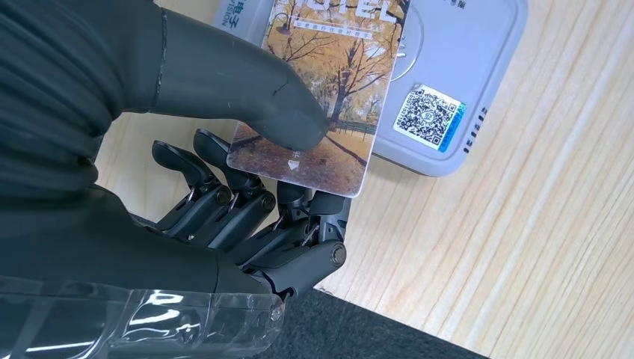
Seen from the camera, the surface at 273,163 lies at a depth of 12.3 cm.
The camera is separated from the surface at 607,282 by 17.6 cm.
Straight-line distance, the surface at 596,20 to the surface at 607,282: 13.9 cm.
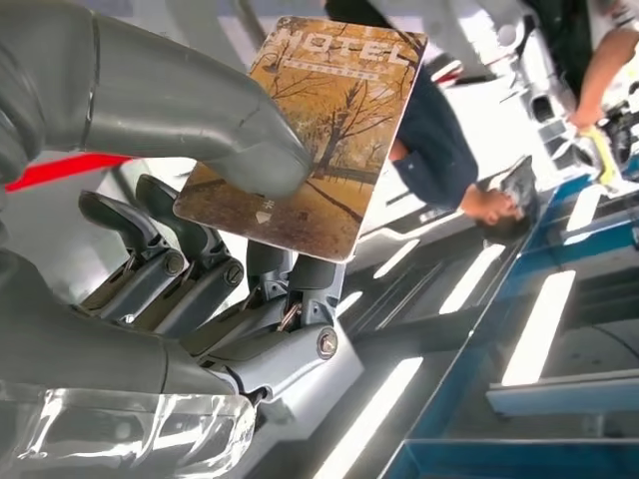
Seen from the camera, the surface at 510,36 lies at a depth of 143.8 cm.
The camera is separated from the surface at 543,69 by 144.6 cm.
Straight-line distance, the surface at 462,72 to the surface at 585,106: 163.1 cm.
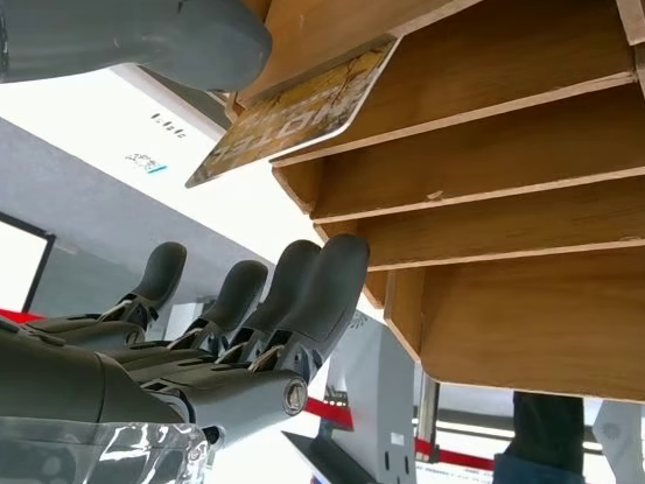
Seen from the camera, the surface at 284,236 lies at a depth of 46.4 cm.
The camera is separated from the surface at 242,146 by 12.6 cm.
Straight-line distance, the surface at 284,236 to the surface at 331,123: 36.3 cm.
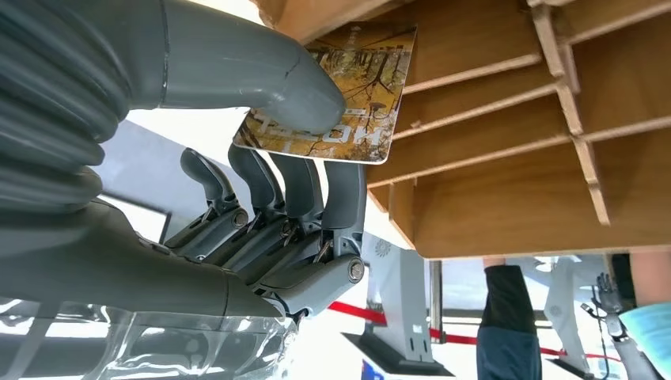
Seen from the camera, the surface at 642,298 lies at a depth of 69.2 cm.
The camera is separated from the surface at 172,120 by 30.4 cm.
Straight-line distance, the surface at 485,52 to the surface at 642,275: 85.2 cm.
